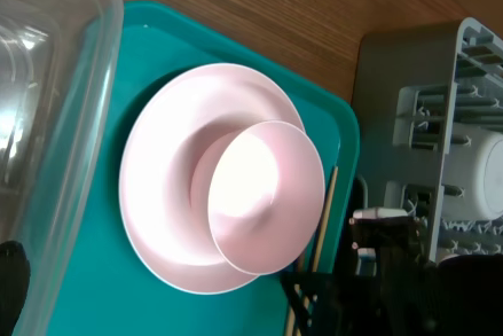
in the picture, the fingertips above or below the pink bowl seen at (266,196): below
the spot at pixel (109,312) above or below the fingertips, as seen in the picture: below
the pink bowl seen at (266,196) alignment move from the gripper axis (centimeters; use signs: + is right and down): 5.5, 13.6
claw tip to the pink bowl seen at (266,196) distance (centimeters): 26.0
